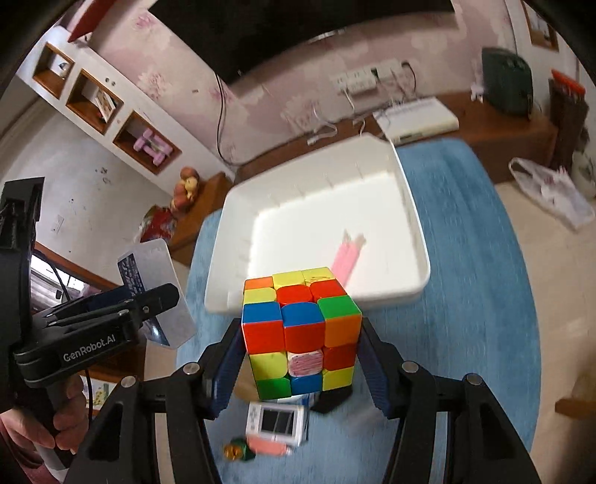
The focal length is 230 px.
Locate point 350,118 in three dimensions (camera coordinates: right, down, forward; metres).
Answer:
(0.233, -0.696, 0.928)

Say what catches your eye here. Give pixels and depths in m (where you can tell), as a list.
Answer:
- multicoloured puzzle cube [302,328]: 0.097 m
- floss box [170,313]

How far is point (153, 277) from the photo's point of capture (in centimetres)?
14.7

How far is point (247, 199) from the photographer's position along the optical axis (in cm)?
43.3

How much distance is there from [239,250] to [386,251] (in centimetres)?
25.6

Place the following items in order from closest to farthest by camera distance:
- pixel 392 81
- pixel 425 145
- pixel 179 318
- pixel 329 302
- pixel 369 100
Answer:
pixel 329 302 < pixel 179 318 < pixel 425 145 < pixel 392 81 < pixel 369 100

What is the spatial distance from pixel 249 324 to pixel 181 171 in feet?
4.167

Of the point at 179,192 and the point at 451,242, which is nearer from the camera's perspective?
the point at 451,242

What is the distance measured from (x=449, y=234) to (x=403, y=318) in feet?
0.433

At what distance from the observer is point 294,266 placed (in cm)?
37.4

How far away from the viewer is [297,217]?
41.4 cm

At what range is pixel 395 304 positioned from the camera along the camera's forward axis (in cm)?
27.3

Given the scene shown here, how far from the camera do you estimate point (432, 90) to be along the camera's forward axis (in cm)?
73.0

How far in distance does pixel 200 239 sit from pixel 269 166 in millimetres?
688

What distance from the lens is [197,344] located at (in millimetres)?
418

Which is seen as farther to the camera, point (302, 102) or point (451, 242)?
point (302, 102)

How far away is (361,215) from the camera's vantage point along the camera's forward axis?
34.8 centimetres

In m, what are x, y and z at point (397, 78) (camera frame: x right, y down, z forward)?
(0.430, -0.833, 0.720)
